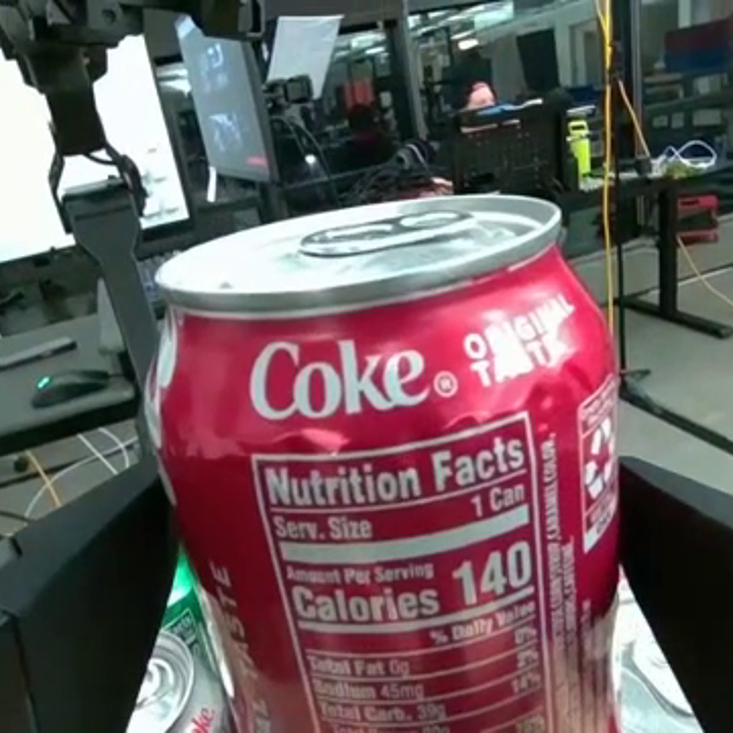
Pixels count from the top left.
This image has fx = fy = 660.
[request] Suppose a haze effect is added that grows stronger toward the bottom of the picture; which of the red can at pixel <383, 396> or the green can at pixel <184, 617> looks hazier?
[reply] the green can
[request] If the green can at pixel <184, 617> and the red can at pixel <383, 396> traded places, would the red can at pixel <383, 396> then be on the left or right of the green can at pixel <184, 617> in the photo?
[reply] left
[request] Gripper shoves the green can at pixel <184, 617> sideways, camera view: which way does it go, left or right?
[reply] left
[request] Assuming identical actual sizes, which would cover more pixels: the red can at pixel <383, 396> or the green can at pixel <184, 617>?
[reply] the red can
